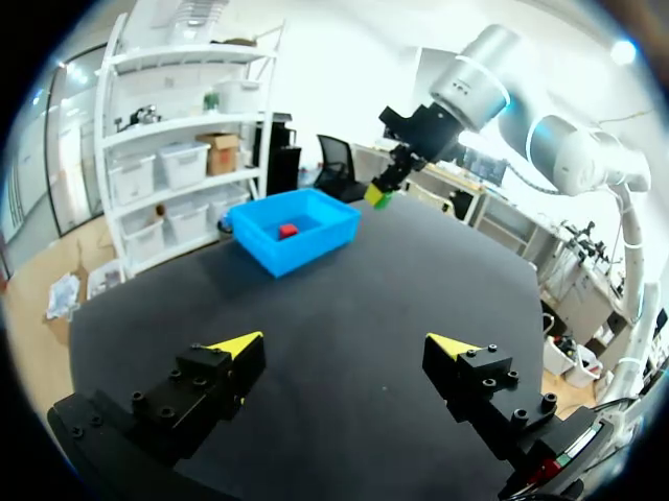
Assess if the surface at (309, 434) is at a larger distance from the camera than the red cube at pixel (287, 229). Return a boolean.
False
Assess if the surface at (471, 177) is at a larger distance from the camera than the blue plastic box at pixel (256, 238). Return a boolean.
True
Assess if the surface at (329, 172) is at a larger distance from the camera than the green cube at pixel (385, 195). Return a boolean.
True
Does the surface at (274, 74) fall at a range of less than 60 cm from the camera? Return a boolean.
False
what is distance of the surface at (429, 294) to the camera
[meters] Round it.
0.41 m
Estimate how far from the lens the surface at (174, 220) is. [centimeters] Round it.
107 cm
